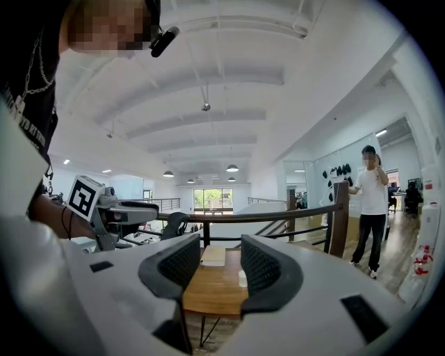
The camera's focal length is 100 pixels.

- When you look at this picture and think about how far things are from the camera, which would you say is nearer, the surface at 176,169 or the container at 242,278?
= container at 242,278
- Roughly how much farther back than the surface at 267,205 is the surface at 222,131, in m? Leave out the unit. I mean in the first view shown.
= 1.59
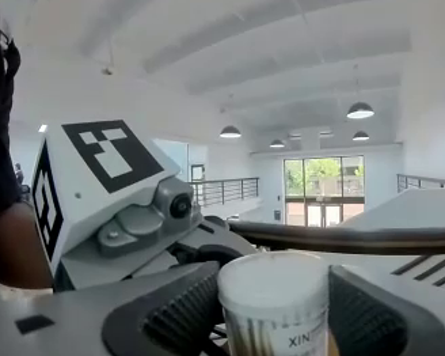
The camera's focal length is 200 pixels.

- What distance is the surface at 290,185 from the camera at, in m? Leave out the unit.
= 6.19
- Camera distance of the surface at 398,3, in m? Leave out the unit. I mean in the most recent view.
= 1.66
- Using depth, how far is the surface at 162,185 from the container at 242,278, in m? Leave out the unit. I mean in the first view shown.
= 6.11
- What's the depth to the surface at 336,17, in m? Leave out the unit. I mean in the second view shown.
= 2.35
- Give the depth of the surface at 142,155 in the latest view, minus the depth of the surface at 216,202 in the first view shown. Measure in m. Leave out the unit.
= -5.61
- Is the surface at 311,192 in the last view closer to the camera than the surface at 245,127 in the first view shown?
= no
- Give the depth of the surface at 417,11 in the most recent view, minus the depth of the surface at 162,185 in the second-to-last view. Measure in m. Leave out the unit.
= -3.81
